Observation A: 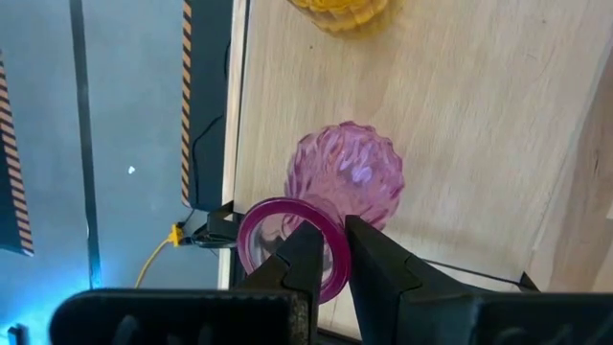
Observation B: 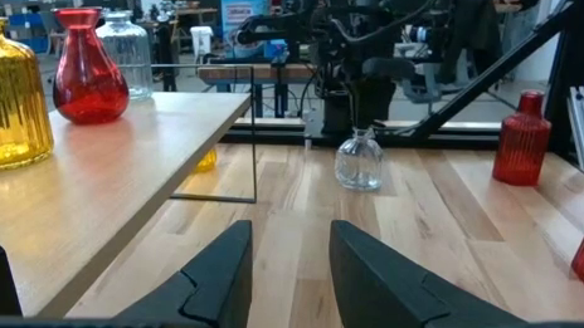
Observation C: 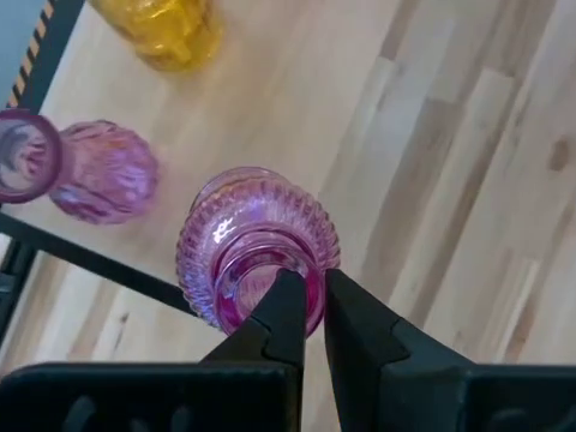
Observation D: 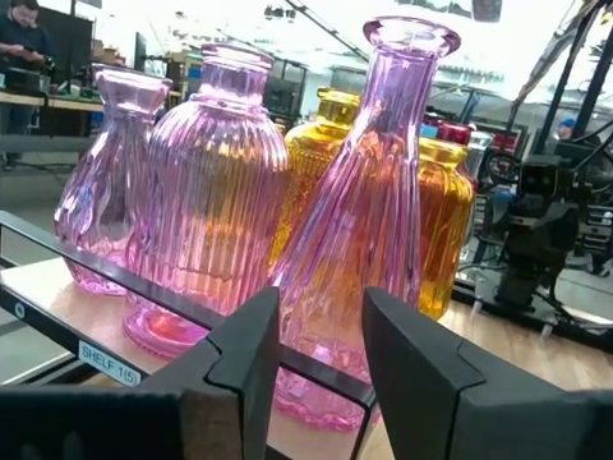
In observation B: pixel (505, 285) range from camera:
0.4 meters.
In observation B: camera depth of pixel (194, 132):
0.3 meters.
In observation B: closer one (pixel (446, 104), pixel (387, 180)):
Pixel (387, 180).
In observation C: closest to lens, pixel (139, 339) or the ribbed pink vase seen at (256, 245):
The ribbed pink vase seen at (256, 245).
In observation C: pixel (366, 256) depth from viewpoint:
0.4 meters.
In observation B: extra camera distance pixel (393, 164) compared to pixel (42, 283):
0.5 meters.
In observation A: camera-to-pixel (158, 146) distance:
1.4 meters.
